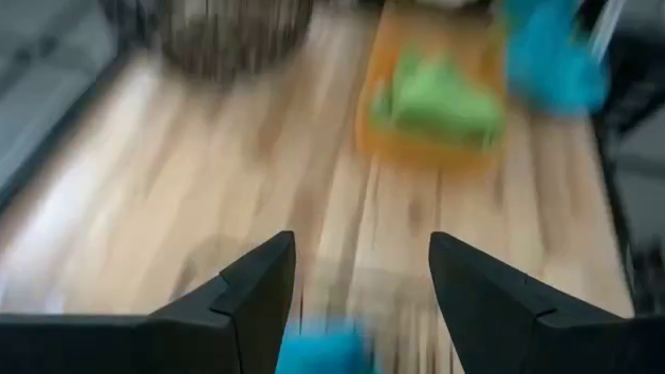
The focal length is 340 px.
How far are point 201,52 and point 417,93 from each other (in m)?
0.355

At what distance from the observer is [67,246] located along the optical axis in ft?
1.260

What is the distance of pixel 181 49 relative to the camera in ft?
1.831

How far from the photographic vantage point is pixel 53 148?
1.462ft

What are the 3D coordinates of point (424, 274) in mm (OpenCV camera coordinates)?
(105, 100, 388)

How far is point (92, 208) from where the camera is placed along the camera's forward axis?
0.409 m

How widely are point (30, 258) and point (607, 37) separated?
0.838m

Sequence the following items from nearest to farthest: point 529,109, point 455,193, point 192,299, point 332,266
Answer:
point 192,299 → point 332,266 → point 455,193 → point 529,109

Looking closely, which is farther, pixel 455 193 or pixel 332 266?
pixel 455 193

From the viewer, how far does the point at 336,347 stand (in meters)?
0.301

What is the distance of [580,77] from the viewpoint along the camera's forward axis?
506 mm

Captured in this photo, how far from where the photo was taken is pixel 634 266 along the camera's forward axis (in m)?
0.394

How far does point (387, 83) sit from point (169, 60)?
0.346m

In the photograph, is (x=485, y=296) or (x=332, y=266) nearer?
(x=485, y=296)

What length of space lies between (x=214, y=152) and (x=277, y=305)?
412 millimetres

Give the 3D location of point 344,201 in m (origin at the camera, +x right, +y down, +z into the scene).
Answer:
(0.015, 0.018, 0.432)

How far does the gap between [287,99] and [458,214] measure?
0.296m

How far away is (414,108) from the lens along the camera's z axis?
426 mm

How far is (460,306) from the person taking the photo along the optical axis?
8.5cm

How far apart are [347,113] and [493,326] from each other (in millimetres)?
462

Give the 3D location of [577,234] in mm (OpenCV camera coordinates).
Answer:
(309, 59, 423)

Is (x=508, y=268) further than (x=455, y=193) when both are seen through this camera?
No

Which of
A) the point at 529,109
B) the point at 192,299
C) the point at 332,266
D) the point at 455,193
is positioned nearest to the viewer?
the point at 192,299
